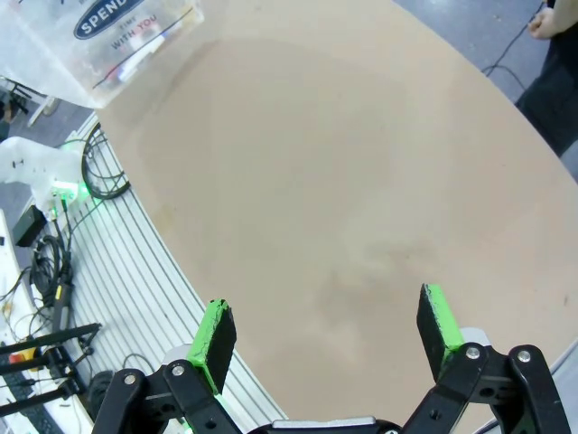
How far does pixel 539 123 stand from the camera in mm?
634

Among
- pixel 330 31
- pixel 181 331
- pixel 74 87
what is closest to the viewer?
pixel 74 87

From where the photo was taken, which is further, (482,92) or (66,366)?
(66,366)

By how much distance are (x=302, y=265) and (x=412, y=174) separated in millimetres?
211

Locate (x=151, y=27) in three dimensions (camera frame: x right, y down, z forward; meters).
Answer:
(-0.220, -0.311, 0.422)

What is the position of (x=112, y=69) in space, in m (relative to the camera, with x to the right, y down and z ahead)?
(-0.283, -0.247, 0.429)

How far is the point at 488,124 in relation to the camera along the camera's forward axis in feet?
1.428

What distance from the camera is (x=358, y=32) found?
0.499m

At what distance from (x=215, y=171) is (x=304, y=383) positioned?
0.364m

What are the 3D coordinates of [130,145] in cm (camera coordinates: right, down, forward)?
(-30.9, -15.3, 57.2)

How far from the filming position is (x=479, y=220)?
427mm

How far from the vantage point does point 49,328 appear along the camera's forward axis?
2.316 feet

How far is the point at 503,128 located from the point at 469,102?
0.070m

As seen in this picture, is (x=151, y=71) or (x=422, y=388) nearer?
(x=422, y=388)

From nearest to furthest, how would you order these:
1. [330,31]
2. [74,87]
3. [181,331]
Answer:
[74,87] → [330,31] → [181,331]

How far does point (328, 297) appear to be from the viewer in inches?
18.21

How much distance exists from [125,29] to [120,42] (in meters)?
0.022

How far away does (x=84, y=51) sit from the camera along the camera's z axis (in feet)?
1.200

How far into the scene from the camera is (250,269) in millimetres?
492

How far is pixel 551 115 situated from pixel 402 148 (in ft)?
1.691

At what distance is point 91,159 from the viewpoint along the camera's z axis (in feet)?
2.529

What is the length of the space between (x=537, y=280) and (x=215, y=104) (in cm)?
60.7
